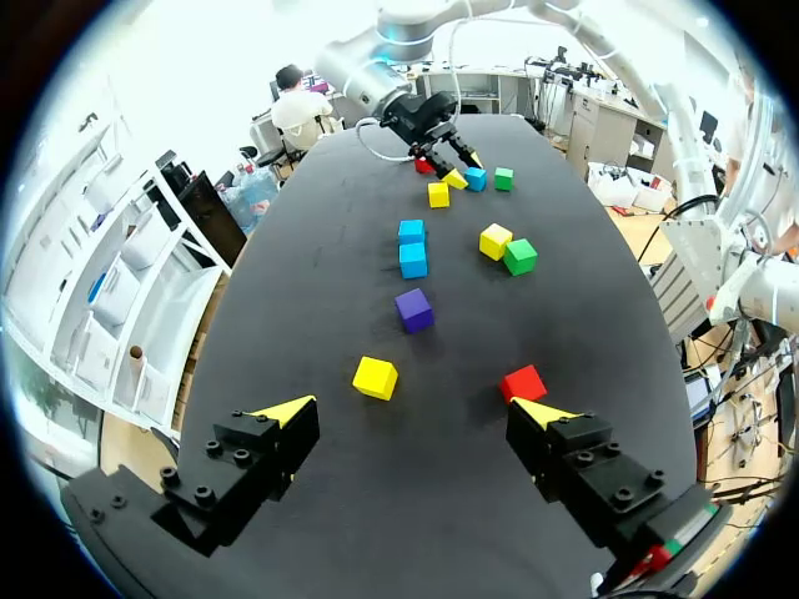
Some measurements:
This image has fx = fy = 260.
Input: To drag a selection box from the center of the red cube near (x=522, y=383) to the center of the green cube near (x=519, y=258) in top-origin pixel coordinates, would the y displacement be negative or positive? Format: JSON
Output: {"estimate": "negative"}
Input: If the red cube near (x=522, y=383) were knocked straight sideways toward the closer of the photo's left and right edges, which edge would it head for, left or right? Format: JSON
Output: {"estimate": "right"}
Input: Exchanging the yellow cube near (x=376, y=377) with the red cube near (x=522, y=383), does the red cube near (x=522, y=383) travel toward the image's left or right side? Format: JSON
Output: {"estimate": "left"}
